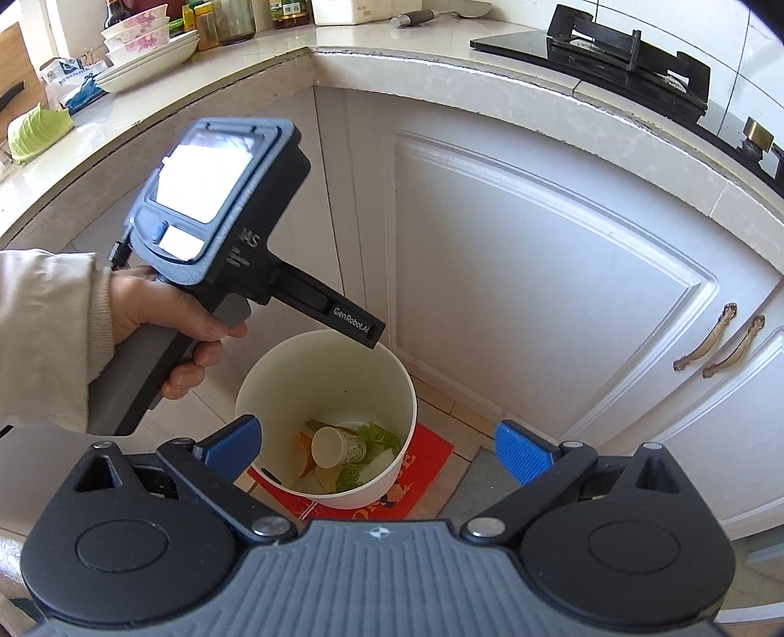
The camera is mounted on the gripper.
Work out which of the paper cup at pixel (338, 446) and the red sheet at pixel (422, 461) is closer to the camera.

paper cup

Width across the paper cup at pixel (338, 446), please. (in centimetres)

6.8

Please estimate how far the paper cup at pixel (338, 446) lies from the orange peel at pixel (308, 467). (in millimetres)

90

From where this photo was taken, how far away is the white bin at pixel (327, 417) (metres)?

0.685

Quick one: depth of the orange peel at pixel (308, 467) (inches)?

25.2

